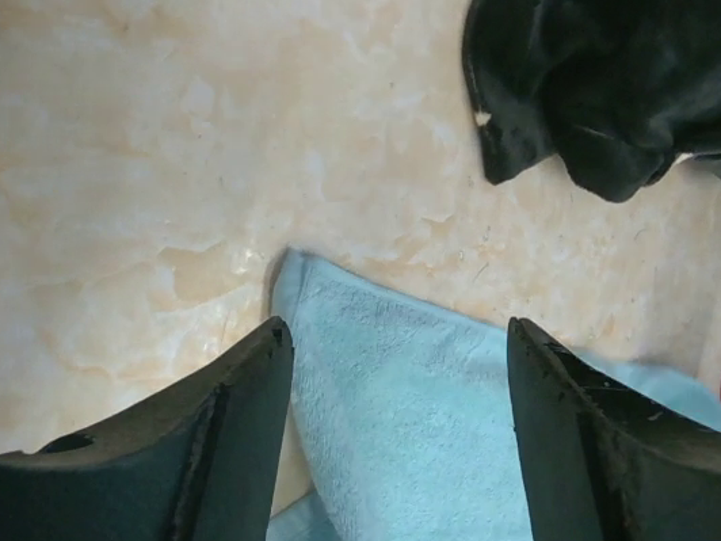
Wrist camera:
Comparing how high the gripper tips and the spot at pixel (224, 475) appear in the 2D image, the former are higher.
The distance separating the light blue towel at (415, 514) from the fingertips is 27.3 cm.
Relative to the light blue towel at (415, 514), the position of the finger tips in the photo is higher.
